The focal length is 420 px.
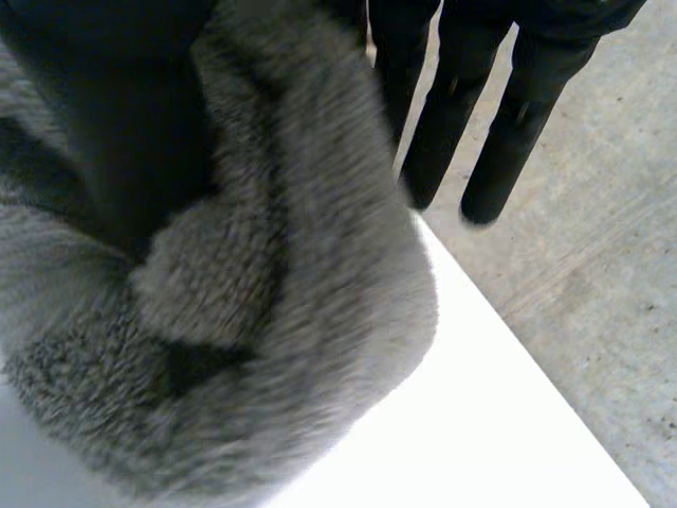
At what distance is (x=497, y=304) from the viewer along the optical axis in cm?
61.9

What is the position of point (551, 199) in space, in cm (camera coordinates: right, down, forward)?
(31.5, -7.4, 60.2)

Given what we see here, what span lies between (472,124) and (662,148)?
0.267 meters

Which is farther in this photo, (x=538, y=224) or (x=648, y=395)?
(x=538, y=224)

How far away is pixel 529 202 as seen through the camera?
0.620m

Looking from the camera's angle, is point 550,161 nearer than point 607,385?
No

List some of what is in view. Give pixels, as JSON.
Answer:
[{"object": "grey fluffy cloth", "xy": [296, 316]}, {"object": "white table", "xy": [476, 423]}]

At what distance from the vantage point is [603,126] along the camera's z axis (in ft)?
1.900

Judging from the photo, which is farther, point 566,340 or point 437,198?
point 437,198

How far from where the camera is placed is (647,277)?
51.7 centimetres

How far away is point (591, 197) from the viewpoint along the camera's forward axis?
0.571 m

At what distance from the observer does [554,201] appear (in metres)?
0.599

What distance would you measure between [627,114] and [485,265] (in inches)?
10.99

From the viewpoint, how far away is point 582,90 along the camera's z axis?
60.6 centimetres

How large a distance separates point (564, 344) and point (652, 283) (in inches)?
5.08

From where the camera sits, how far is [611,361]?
1.714 ft

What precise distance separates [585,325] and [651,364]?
3.15 inches

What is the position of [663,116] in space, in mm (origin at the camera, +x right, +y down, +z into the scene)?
(430, -175, 540)
